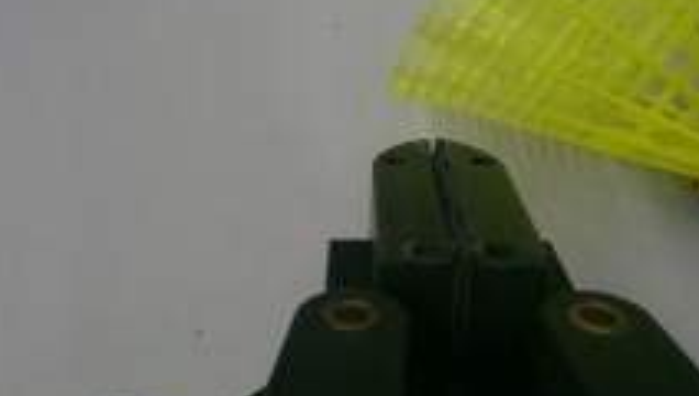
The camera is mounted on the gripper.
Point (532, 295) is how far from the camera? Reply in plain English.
Point (532, 295) is at a depth of 0.073 metres.
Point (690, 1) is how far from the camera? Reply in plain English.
Point (690, 1) is at a depth of 0.108 metres.
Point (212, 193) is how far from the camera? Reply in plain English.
Point (212, 193) is at a depth of 0.155 metres.
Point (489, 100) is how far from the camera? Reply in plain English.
Point (489, 100) is at a depth of 0.106 metres.
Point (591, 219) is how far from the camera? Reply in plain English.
Point (591, 219) is at a depth of 0.140 metres.
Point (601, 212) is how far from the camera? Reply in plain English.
Point (601, 212) is at a depth of 0.140 metres.
